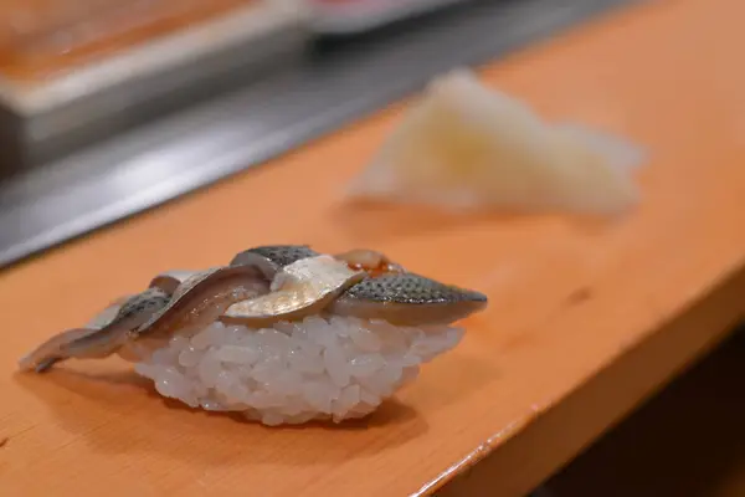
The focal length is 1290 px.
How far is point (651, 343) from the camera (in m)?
0.255
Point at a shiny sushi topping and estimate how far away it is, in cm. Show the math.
Location: (262, 301)
Endpoints: (20, 364), (486, 297)
Span in the image = sqrt((486 - 20)**2 + (364 - 297)**2) = 471 px
Real span ~ 8.0 cm
Depth = focal length * real span / span in the image = 1290 * 8.0 / 471 = 21.9 cm
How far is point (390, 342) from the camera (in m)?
0.219
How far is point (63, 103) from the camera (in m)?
0.330
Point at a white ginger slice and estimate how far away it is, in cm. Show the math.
Location: (498, 157)
Endpoints: (384, 144), (630, 172)
Span in the image = sqrt((630 - 384)**2 + (172 - 144)**2) = 248 px
Real span ~ 5.8 cm
Depth = focal length * real span / span in the image = 1290 * 5.8 / 248 = 30.2 cm
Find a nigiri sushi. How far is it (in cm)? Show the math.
Location: (277, 334)
Endpoints: (20, 360), (486, 305)
Span in the image = sqrt((486 - 20)**2 + (360 - 305)**2) = 469 px
Real span ~ 8.0 cm
Depth = focal length * real span / span in the image = 1290 * 8.0 / 469 = 22.0 cm
